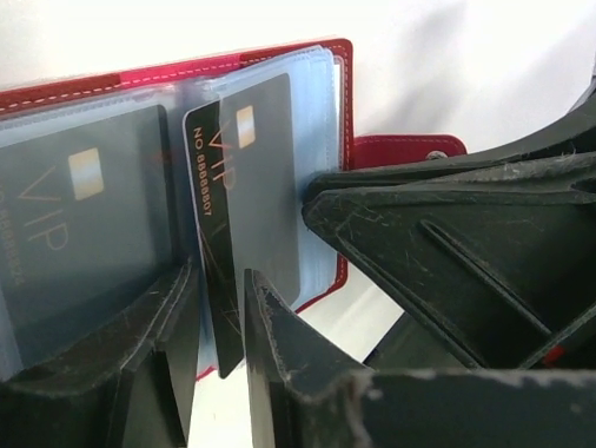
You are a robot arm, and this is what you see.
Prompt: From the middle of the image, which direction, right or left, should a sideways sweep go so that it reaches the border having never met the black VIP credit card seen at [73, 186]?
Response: right

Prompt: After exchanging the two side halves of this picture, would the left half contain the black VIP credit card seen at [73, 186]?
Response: no

